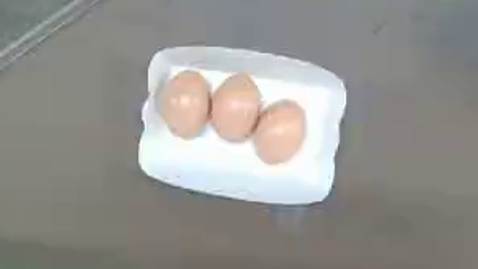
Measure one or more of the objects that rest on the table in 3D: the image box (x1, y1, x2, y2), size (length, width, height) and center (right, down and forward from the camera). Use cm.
white egg tray: [138, 47, 346, 205], [17.5, 12.9, 2.4], [0.2, -0.9, 56.3] cm

